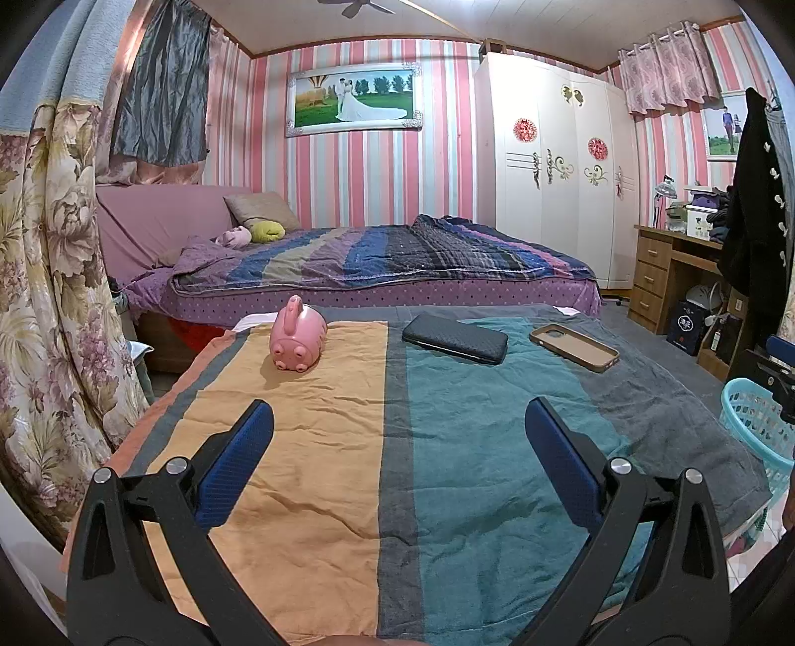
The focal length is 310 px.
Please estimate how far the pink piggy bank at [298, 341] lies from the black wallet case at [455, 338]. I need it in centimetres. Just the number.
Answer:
22.0
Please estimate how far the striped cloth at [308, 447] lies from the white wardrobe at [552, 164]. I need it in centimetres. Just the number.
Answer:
264.0
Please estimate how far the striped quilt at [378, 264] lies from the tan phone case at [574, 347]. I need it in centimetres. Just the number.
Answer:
75.8
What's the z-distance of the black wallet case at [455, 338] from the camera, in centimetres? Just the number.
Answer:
44.4
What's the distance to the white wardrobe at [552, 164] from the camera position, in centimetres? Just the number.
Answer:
207.0
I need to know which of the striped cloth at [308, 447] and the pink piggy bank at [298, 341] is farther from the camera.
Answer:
pink piggy bank
